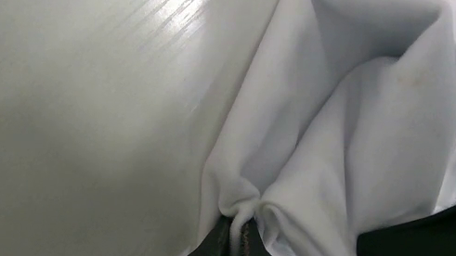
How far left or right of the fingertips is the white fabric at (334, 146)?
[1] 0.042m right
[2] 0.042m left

1

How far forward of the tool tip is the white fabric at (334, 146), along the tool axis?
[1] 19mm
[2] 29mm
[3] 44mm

2

